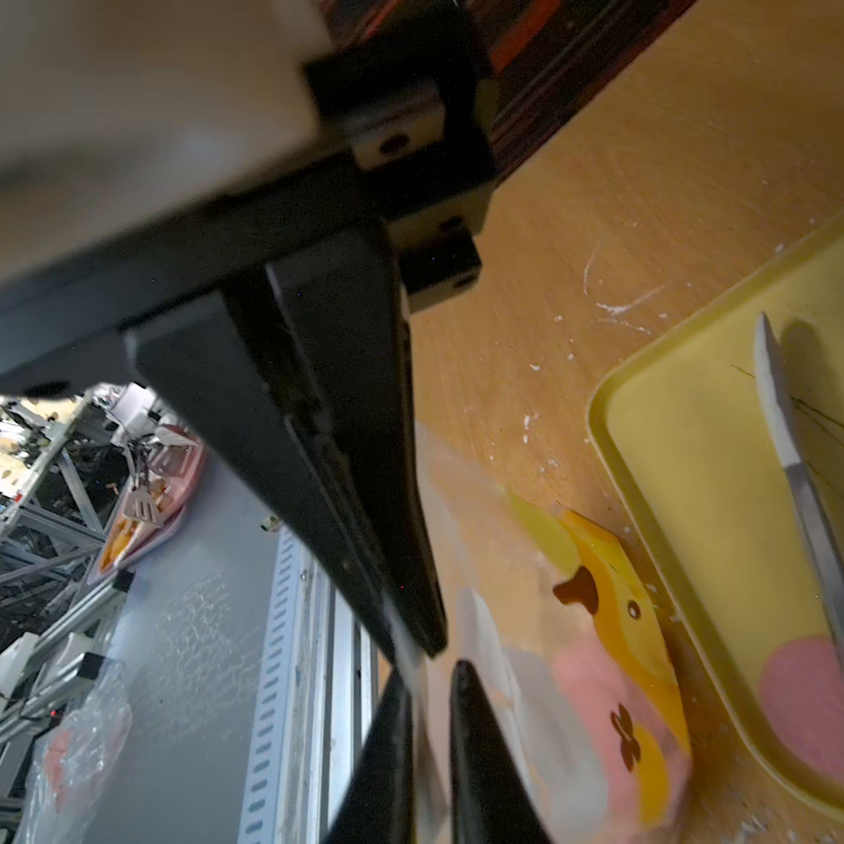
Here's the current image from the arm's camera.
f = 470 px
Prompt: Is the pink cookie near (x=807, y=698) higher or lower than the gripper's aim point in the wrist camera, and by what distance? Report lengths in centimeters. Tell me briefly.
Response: Roughly 7.8 cm down.

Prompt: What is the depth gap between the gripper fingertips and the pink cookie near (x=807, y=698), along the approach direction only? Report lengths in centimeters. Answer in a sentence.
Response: It's 5.2 cm.

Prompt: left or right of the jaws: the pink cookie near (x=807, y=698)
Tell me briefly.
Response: Right for the pink cookie near (x=807, y=698).

